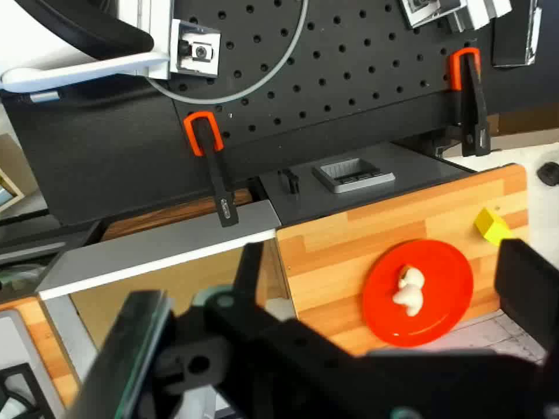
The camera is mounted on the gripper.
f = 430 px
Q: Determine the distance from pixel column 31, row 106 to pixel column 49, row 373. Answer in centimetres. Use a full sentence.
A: The segment joining pixel column 31, row 106 and pixel column 49, row 373 has a length of 41.1 cm.
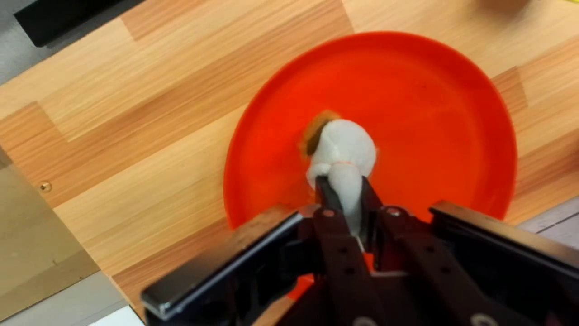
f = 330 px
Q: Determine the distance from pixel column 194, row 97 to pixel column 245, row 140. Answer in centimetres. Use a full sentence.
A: The segment joining pixel column 194, row 97 and pixel column 245, row 140 has a length of 4.4 cm.
